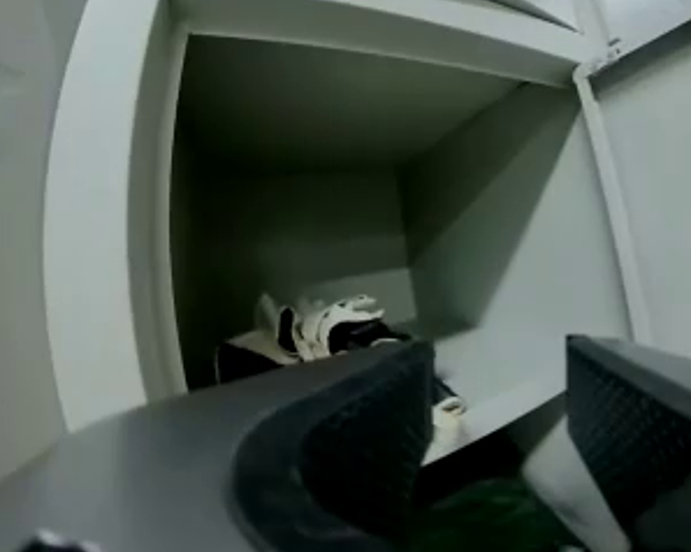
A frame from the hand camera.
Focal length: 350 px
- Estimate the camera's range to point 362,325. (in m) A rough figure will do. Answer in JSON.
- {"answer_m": 0.22}
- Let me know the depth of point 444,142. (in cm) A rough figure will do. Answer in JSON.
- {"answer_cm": 38}
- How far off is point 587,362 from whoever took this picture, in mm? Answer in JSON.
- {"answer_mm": 77}
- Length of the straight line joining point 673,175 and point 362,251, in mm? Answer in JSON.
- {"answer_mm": 428}
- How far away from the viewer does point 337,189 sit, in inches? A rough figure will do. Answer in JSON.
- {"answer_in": 21}
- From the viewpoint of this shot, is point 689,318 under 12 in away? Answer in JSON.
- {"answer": true}
